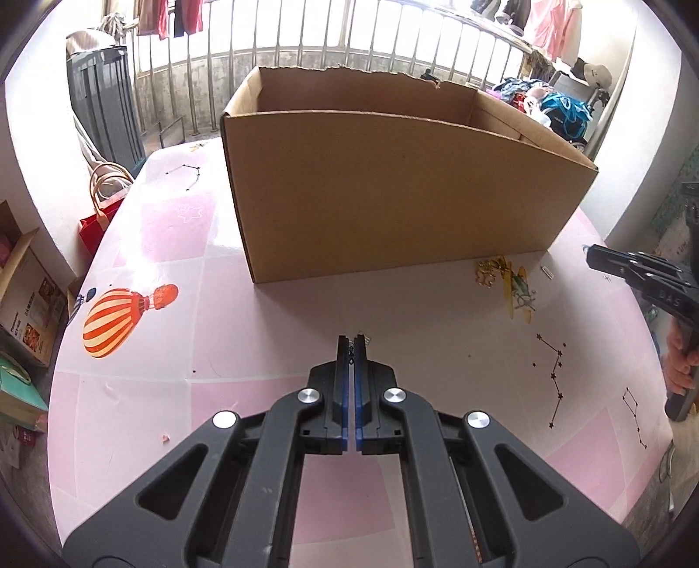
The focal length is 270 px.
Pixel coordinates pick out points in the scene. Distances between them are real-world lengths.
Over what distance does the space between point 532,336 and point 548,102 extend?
151.4 centimetres

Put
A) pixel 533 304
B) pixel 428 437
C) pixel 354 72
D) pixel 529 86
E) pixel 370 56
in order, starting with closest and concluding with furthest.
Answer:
pixel 428 437 → pixel 533 304 → pixel 354 72 → pixel 529 86 → pixel 370 56

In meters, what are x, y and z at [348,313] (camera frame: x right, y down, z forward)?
(-0.001, 0.021, 0.166)

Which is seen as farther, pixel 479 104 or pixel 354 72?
pixel 479 104

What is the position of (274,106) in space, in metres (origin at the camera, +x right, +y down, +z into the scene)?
(-0.087, -0.197, 0.251)

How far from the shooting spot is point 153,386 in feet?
0.380

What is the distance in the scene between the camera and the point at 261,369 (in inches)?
5.34

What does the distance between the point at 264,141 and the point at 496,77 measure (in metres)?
2.335

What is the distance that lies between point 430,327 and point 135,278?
22.2 cm

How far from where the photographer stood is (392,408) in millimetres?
73

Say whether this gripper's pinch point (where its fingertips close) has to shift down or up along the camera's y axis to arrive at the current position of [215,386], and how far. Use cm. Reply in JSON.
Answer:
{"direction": "down", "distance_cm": 2.4}

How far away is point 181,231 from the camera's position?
19.7 centimetres

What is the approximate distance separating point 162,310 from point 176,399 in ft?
0.208

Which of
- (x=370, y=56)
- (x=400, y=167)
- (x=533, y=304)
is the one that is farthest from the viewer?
(x=370, y=56)

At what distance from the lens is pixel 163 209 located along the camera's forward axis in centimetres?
21.5

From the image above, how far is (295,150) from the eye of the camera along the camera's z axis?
0.106 meters

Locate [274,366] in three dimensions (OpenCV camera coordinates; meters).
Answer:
(-0.042, 0.048, 0.138)

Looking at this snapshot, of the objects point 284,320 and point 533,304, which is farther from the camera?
point 533,304

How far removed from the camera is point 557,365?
0.501ft

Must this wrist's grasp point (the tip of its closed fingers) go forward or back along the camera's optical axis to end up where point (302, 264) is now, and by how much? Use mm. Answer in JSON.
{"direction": "forward", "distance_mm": 37}

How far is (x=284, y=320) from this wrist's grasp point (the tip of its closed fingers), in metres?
0.049

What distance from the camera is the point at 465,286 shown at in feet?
0.627

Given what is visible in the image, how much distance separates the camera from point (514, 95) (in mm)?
1010

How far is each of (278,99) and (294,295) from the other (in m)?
0.232

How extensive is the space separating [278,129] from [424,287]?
0.140 m

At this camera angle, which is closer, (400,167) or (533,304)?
(400,167)

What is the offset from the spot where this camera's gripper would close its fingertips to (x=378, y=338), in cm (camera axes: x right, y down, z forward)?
(1.7, 0.1, 2.6)
